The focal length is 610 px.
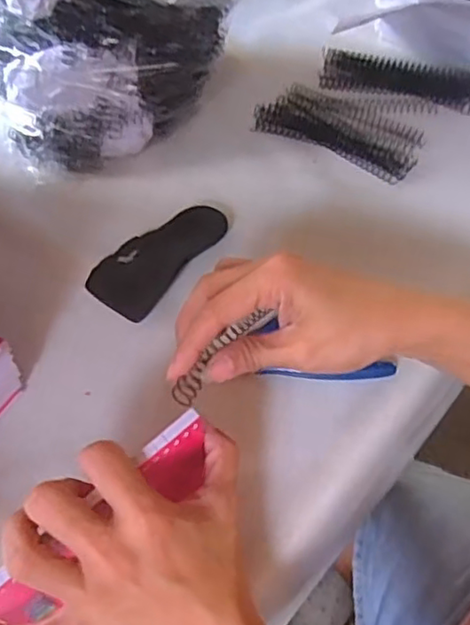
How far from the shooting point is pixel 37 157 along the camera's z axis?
55.4cm

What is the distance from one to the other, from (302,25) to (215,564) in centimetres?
62.6

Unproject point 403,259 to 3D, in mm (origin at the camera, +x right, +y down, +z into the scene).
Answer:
(137, -42, 495)

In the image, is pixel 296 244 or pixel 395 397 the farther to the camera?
pixel 296 244

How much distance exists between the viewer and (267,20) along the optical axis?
0.717m

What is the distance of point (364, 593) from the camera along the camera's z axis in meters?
0.531

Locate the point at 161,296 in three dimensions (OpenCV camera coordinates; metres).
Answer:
(-0.055, -0.012, 0.460)

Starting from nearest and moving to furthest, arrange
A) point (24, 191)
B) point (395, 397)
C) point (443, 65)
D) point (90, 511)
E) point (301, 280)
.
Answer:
point (90, 511) < point (301, 280) < point (395, 397) < point (24, 191) < point (443, 65)

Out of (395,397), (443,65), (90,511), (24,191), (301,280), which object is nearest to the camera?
(90,511)

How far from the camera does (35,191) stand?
1.794 feet

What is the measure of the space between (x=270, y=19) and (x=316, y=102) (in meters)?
0.187

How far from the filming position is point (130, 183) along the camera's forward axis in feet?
1.801

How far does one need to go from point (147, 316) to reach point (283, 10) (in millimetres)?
472

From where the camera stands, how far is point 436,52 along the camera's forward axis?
0.601 meters

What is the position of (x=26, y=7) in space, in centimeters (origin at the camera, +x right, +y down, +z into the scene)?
(-15.5, -22.7, 46.6)

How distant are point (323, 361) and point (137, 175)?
310 millimetres

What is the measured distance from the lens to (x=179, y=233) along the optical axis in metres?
0.485

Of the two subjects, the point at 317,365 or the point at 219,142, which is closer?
the point at 317,365

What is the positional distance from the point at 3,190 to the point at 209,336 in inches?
12.62

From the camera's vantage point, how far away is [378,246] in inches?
19.62

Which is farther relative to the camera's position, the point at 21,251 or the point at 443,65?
the point at 443,65

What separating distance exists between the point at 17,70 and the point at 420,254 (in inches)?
14.27

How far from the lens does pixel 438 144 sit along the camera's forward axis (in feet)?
1.817
